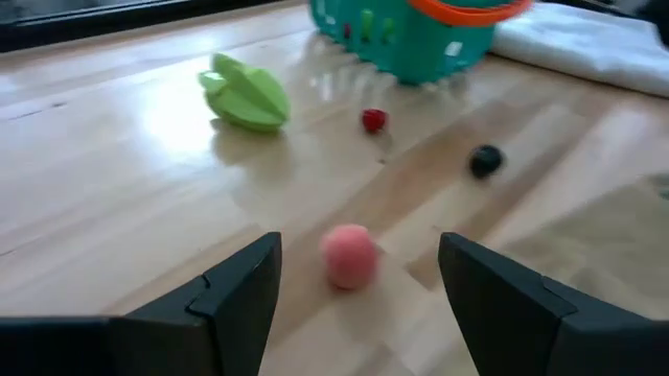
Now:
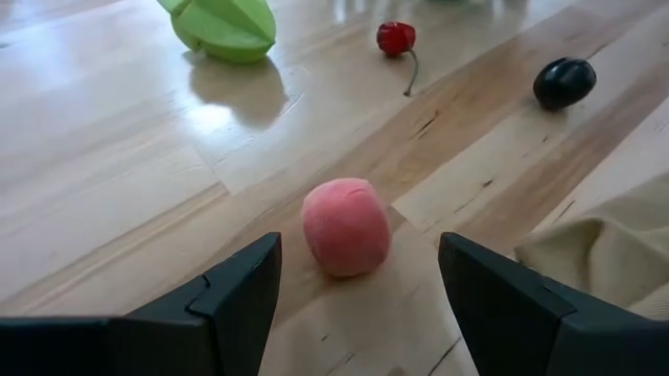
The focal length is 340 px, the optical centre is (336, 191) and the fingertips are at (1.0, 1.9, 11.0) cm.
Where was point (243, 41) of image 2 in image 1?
[263, 117]
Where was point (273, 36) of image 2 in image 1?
[287, 116]
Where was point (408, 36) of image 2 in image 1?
[382, 119]
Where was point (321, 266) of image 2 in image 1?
[330, 283]
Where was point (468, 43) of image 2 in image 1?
[425, 122]
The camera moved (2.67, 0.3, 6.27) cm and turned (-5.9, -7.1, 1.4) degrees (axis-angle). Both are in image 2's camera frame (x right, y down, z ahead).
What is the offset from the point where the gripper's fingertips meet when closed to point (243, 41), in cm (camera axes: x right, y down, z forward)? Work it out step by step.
In image 1: (263, 117)
Lens distortion: small
Corrected for the turn = (263, 117) rotated by (5.9, 7.1, -1.4) degrees = (303, 82)
Disparity in x = 303 - 243 = 60 px
Pixels from centre = 303 - 336 = -33 px
Depth = (focal length * move right - pixels from centre * move ahead) / disparity = (340 * 2.67 - (-33) * 6.27) / 60 = (907.8 - (-206.91)) / 60 = 1114.71 / 60 = 18.6 cm
Right of the camera = (x - centre x) * depth / focal length = (243 - 336) * 18.6 / 340 = -5.1 cm
Down from the camera = (y - centre y) * depth / focal length = (41 - 191) * 18.6 / 340 = -8.2 cm
From the fingertips = (right, down, depth) - fingertips = (-5.1, -8.2, 18.6) - (1.0, 1.9, 11.0) = (-6.1, -10.1, 7.6) cm
Is that point where the fingertips would close? no
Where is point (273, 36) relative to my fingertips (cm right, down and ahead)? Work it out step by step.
In image 1: (287, 116)
Lens distortion: small
Corrected for the turn = (287, 116) rotated by (5.9, 7.1, -1.4) degrees = (326, 80)
Disparity in x = 326 - 273 = 53 px
Pixels from centre = 326 - 336 = -10 px
Depth = (focal length * move right - pixels from centre * move ahead) / disparity = (340 * 2.67 - (-10) * 6.27) / 53 = (907.8 - (-62.7)) / 53 = 970.5 / 53 = 18.3 cm
Right of the camera = (x - centre x) * depth / focal length = (273 - 336) * 18.3 / 340 = -3.4 cm
Down from the camera = (y - centre y) * depth / focal length = (36 - 191) * 18.3 / 340 = -8.3 cm
From the fingertips = (right, down, depth) - fingertips = (-3.4, -8.3, 18.3) - (1.0, 1.9, 11.0) = (-4.4, -10.2, 7.3) cm
Is that point where the fingertips would close? no
